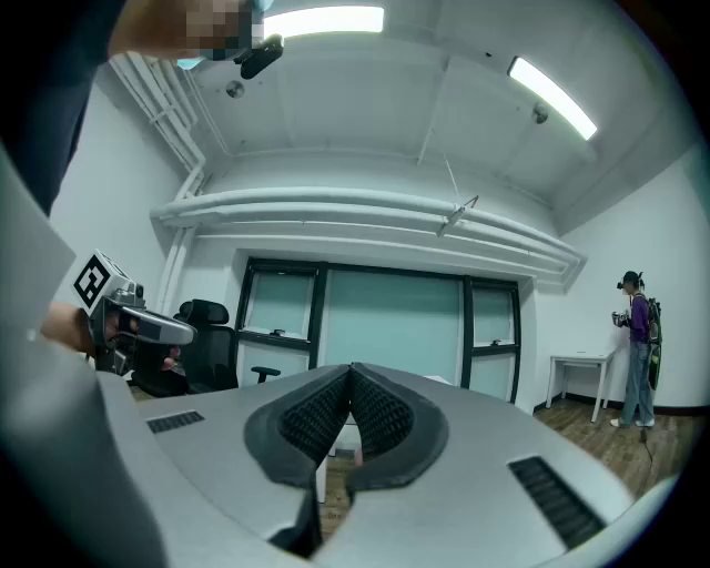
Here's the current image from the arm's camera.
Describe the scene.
A fisheye view from a gripper shows a white-walled room with fluorescent ceiling lights, white pipes and a wide window with dark frames. Black office seating and part of a person holding a device with a square black-and-white marker are on the left. On the right, someone in a purple top and a dark cap stands on a wood-look floor near a small white table.
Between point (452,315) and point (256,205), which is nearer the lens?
point (256,205)
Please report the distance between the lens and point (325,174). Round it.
1.8 m
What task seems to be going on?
People seem to be using or testing hand-held grippers and wearable equipment, perhaps to record data, but the exact task isn't clear.
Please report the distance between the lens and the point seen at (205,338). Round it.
0.9 m
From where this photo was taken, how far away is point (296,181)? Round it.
1.7 m
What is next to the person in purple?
A small white table is next to the person in purple.
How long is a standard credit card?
A standard credit card is about 8.6 centimetres long.
